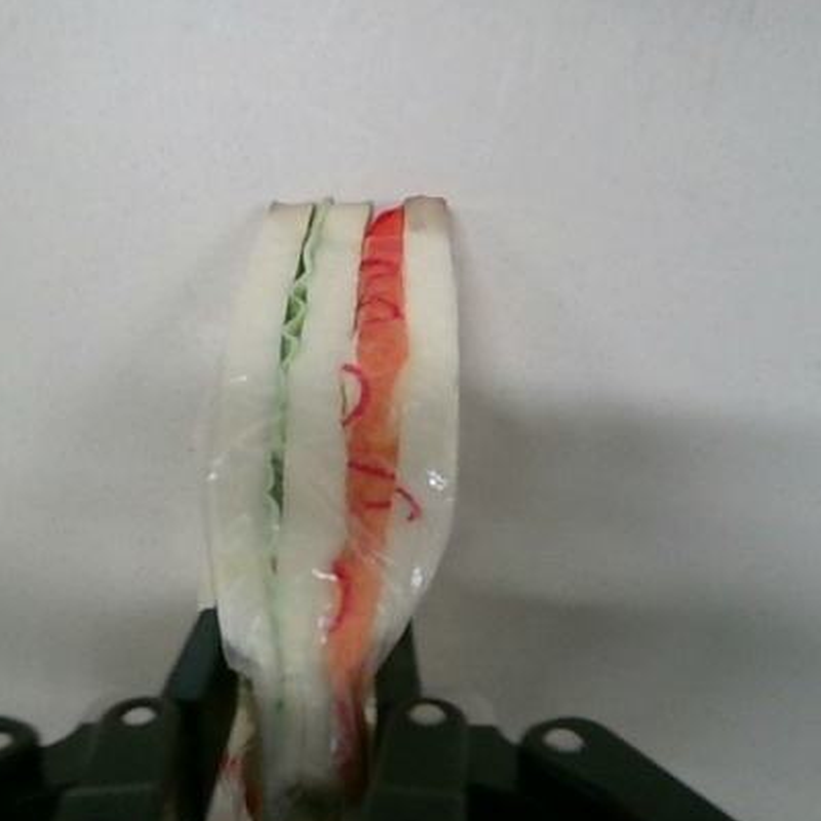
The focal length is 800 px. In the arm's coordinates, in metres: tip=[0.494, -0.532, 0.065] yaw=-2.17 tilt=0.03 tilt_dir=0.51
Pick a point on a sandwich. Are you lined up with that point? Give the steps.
Sandwich: pixel (337, 489)
Going straight down, the gripper lands at: (307, 651)
Offset right in the image ~ 0.007 m
Offset up in the image ~ 0.039 m
Image right, in the arm's axes = (cos(yaw), sin(yaw)) = (cos(-2.17), sin(-2.17)) = (-0.564, -0.826)
Image up, in the arm's axes = (-sin(yaw), cos(yaw)) = (0.826, -0.564)
Move = offset right * image right + offset up * image up = 0.007 * (-0.564, -0.826) + 0.039 * (0.826, -0.564) = (0.028, -0.028) m
Target = tip + move = (0.494, -0.532) + (0.028, -0.028) = (0.522, -0.560) m
Distance to move = sqrt(0.028**2 + (-0.028)**2) = 0.040 m
Lined up (within 0.02 m)? 0.040 >= 0.02, so no
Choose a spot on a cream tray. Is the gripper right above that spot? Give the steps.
Cream tray: pixel (731, 202)
Going straight down, the gripper lands at: (307, 651)
Offset right in the image ~ 0.105 m
Offset up in the image ~ 0.095 m
Image right, in the arm's axes = (cos(yaw), sin(yaw)) = (cos(-2.17), sin(-2.17)) = (-0.564, -0.826)
Image up, in the arm's axes = (-sin(yaw), cos(yaw)) = (0.826, -0.564)
Move = offset right * image right + offset up * image up = 0.105 * (-0.564, -0.826) + 0.095 * (0.826, -0.564) = (0.019, -0.140) m
Target = tip + move = (0.494, -0.532) + (0.019, -0.140) = (0.513, -0.672) m
Distance to move = sqrt(0.019**2 + (-0.140)**2) = 0.141 m
Lined up (within 0.02 m)? 0.141 >= 0.02, so no
